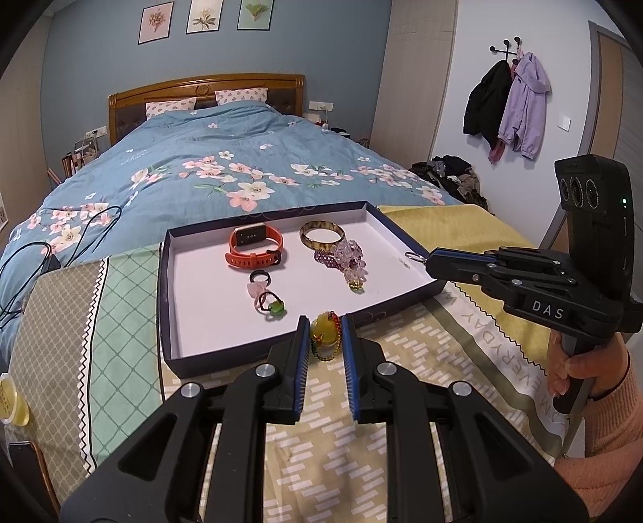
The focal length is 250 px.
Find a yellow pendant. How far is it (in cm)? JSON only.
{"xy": [324, 328], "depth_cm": 12.3}
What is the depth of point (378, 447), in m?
0.140
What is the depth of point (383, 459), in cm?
13.2
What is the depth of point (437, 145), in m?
1.784
